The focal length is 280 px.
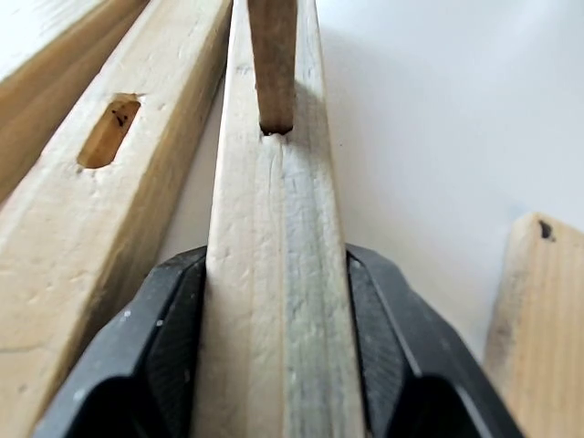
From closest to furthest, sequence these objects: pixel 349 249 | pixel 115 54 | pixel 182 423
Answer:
1. pixel 182 423
2. pixel 349 249
3. pixel 115 54

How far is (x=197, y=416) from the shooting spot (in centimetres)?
6.2

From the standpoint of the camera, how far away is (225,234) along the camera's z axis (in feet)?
0.27

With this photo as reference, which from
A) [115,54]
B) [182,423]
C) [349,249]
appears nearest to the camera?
[182,423]

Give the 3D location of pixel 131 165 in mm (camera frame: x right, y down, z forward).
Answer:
(-51, -23, 92)

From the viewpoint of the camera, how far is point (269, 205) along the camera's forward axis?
8.5 centimetres

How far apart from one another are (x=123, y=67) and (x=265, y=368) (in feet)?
0.41

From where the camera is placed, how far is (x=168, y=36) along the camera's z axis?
12.7 cm

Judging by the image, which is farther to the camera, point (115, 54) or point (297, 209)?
point (115, 54)

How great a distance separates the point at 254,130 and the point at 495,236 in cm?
10.6

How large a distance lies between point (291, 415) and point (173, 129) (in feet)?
0.33

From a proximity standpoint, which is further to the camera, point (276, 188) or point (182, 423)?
point (276, 188)

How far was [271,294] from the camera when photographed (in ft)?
0.24

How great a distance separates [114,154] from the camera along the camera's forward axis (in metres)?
0.10

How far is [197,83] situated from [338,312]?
110 mm

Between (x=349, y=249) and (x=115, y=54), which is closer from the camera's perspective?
(x=349, y=249)

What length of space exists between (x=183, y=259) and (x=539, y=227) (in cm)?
12.8

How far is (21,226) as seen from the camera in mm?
76

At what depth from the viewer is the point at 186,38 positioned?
12.6 cm

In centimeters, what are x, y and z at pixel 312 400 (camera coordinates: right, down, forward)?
(0.6, 3.7, 6.3)

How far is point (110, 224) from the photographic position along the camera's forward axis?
0.263 ft

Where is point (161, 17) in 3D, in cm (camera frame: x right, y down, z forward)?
(-6.1, -10.5, 13.4)

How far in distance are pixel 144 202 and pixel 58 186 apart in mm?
23
